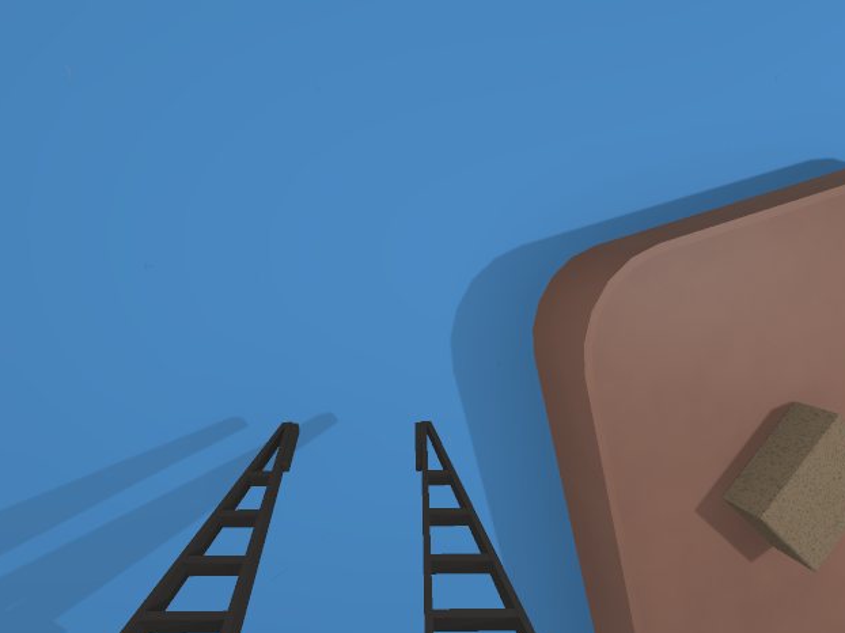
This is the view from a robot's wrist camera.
Looking at this photo, what's the depth of the box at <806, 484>? Roughly is fine. Answer in a sentence. The box is at a depth of 8 in.
What distance separates the spot at <80, 69> from the camera? Roughly is fine. Answer in a sentence. Seen from the camera, the spot at <80, 69> lies at a depth of 6 in.
Looking at the gripper, is the box off to its left or its right? Answer in a sentence. Relative to my fingers, the box is on my right.
Guess how far the tray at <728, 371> is from the lens. Roughly is fine. Answer in a sentence. In this image, the depth of the tray is roughly 9 in.
What's the distance between the gripper's fingertips and the spot at <813, 560>? Roughly is fine. Answer in a sentence. Measured from the fingertips, the spot at <813, 560> is 9 in away.
